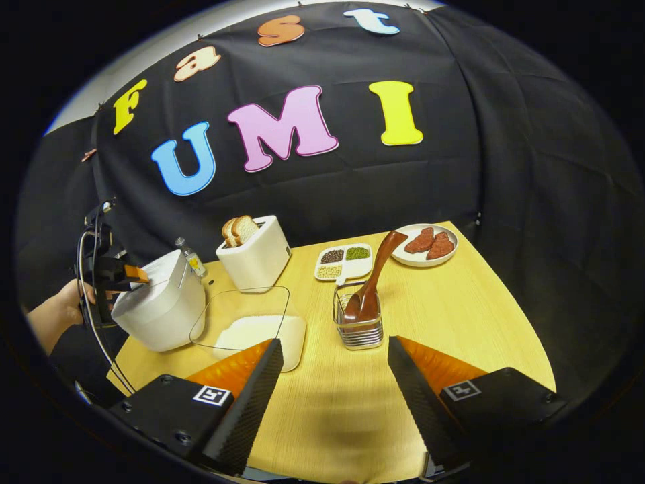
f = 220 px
(1) Any idea how far the spot at 261,308 is from the spot at 383,372 in cm?
Solution: 33.1
(2) Any idea how far the white toaster at 254,252 is from the rice cooker at 160,306 in cm?
Solution: 28.3
(3) Any idea how far the brown wooden spoon at 375,275 is from the wooden table at 472,316 in cm?
Solution: 21.7
(4) Any idea how far the small bottle at 191,257 is from the spot at 421,339 in cm?
Solution: 77.6
(5) Any idea how far the spot at 420,98 is from the spot at 513,211 in cm?
Solution: 59.2
